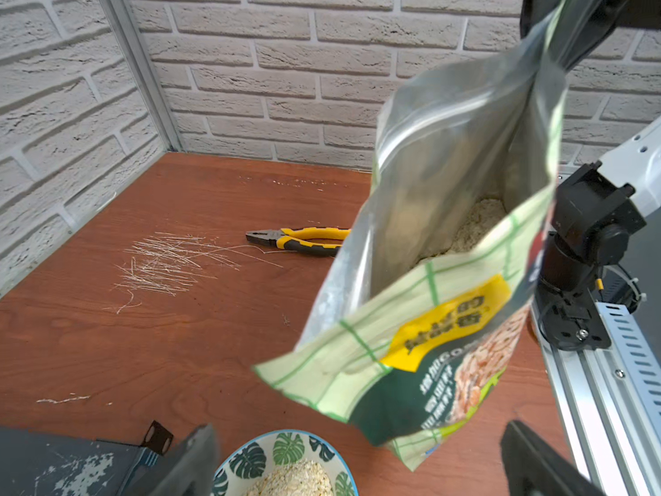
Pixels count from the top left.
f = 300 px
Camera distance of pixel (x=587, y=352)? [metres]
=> Around 0.327 metres.
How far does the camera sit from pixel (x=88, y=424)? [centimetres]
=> Around 32.7 centimetres.
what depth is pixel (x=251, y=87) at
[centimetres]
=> Around 63.9 centimetres.
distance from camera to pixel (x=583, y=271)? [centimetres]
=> Around 33.4 centimetres.
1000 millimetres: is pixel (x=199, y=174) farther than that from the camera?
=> Nope.
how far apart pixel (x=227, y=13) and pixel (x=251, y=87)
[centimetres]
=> Around 11.2 centimetres.
